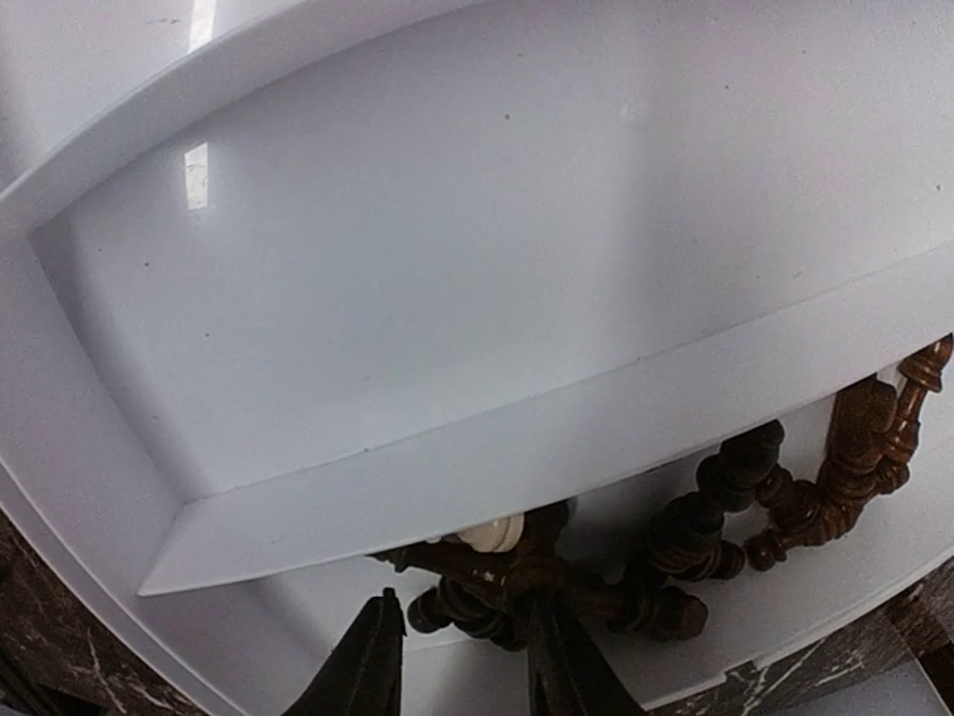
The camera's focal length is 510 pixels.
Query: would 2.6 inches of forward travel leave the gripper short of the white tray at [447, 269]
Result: no
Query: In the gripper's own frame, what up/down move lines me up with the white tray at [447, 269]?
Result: up by 2.4 inches
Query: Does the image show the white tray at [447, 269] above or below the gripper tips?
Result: above
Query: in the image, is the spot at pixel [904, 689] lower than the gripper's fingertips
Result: yes
